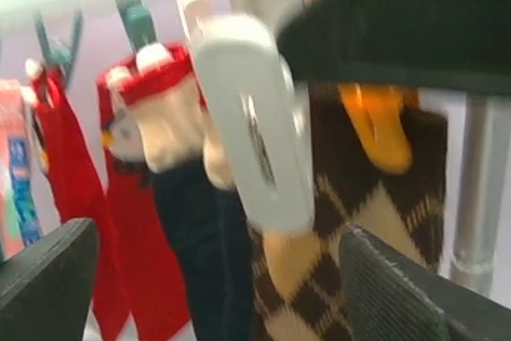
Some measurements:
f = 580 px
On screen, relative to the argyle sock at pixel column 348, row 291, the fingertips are higher.
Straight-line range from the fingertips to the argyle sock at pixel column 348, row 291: 3.6 cm.
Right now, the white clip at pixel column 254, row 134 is 3.4 cm from the gripper tips.
